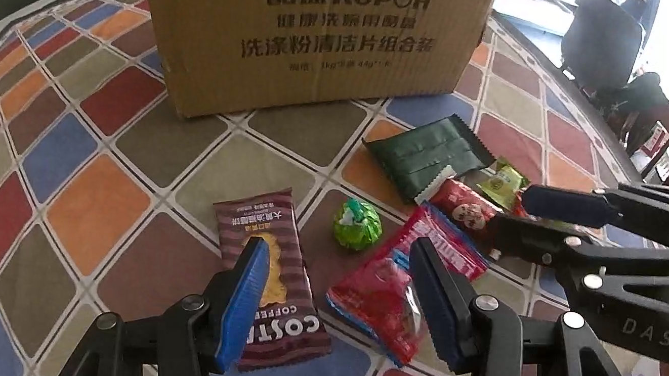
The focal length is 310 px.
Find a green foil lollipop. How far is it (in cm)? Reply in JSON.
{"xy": [358, 227], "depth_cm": 15.0}
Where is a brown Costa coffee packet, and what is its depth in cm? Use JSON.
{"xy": [288, 332], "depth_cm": 12.6}
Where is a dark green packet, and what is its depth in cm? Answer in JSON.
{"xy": [412, 156], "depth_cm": 19.6}
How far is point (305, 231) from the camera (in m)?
0.167
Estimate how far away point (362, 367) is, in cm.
12.6
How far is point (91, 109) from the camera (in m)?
0.199
